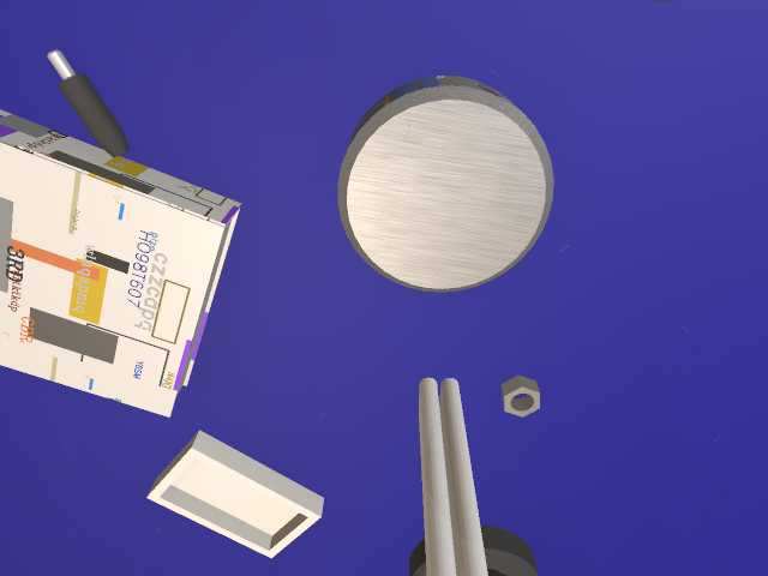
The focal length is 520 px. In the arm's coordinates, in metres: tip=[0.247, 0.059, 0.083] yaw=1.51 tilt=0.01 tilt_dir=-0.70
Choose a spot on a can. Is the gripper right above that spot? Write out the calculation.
Can: at (444, 185)
Spot straight below the gripper: (421, 223)
Gap right in the image ≈ 0.009 m
Gap up in the image ≈ 0.016 m
Image right, in the arm's axes = (cos(yaw), sin(yaw)) = (cos(1.51), sin(1.51)) = (0.061, 0.998)
Image up, in the arm's axes = (-sin(yaw), cos(yaw)) = (-0.998, 0.061)
Move = gap right × image right + gap up × image up = 0.009 × (0.061, 0.998) + 0.016 × (-0.998, 0.061) = (-0.015, 0.010) m
New position = tip + move = (0.247, 0.059) + (-0.015, 0.010) = (0.232, 0.069) m
Length of the move = √((-0.015)² + 0.010²) = 0.018 m
Lined up (within 0.02 m)? 0.018 < 0.02, so yes
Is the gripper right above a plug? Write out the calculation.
Plug: at (89, 107)
Spot straight below the gripper: (421, 223)
Gap right in the image ≈ -0.136 m
Gap up in the image ≈ 0.039 m
Image right, in the arm's axes = (cos(yaw), sin(yaw)) = (cos(1.51), sin(1.51)) = (0.061, 0.998)
Image up, in the arm's axes = (-sin(yaw), cos(yaw)) = (-0.998, 0.061)
Move = gap right × image right + gap up × image up = -0.136 × (0.061, 0.998) + 0.039 × (-0.998, 0.061) = (-0.047, -0.133) m
New position = tip + move = (0.247, 0.059) + (-0.047, -0.133) = (0.200, -0.074) m
Length of the move = √((-0.047)² + (-0.133)²) = 0.141 m
Lined up (within 0.02 m)? 0.141 ≥ 0.02, so no
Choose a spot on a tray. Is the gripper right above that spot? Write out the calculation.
Tray: at (235, 499)
Spot straight below the gripper: (421, 223)
Gap right in the image ≈ -0.114 m
Gap up in the image ≈ -0.210 m
Image right, in the arm's axes = (cos(yaw), sin(yaw)) = (cos(1.51), sin(1.51)) = (0.061, 0.998)
Image up, in the arm's axes = (-sin(yaw), cos(yaw)) = (-0.998, 0.061)
Move = gap right × image right + gap up × image up = -0.114 × (0.061, 0.998) + (-0.210) × (-0.998, 0.061) = (0.203, -0.127) m
New position = tip + move = (0.247, 0.059) + (0.203, -0.127) = (0.450, -0.068) m
Length of the move = √(0.203² + (-0.127)²) = 0.239 m
Lined up (within 0.02 m)? 0.239 ≥ 0.02, so no
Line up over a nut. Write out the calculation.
Nut: at (523, 402)
Spot straight below the gripper: (421, 223)
Gap right in the image ≈ 0.062 m
Gap up in the image ≈ -0.121 m
Image right, in the arm's axes = (cos(yaw), sin(yaw)) = (cos(1.51), sin(1.51)) = (0.061, 0.998)
Image up, in the arm's axes = (-sin(yaw), cos(yaw)) = (-0.998, 0.061)
Move = gap right × image right + gap up × image up = 0.062 × (0.061, 0.998) + (-0.121) × (-0.998, 0.061) = (0.125, 0.054) m
New position = tip + move = (0.247, 0.059) + (0.125, 0.054) = (0.372, 0.113) m
Length of the move = √(0.125² + 0.054²) = 0.136 m
Lined up to begin with (within 0.02 m)? 0.136 ≥ 0.02, so no
